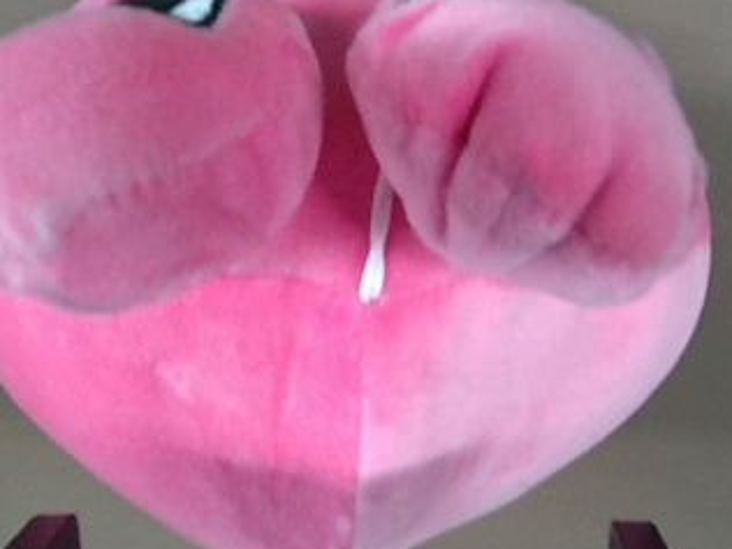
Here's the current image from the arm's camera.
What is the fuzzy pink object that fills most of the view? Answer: A plush toy.
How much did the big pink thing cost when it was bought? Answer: Can't tell from the photo.
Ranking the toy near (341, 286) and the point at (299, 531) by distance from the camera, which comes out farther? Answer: The point at (299, 531)
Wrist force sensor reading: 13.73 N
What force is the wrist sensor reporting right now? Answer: 13.73 N
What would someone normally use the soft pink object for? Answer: It is normally used for cuddling or playing with.
